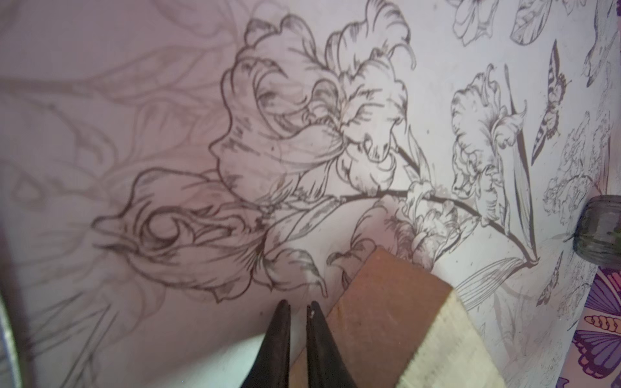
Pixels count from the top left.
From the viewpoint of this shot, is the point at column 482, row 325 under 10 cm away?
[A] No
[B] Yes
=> [A]
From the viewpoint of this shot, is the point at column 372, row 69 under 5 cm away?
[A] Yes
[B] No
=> [B]
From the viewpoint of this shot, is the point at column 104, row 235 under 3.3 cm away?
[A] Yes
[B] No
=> [B]
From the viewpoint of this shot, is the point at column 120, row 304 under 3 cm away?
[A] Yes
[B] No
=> [B]
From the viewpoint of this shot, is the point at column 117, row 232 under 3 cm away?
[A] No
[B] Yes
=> [A]
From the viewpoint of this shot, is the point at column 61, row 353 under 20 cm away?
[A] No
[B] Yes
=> [B]
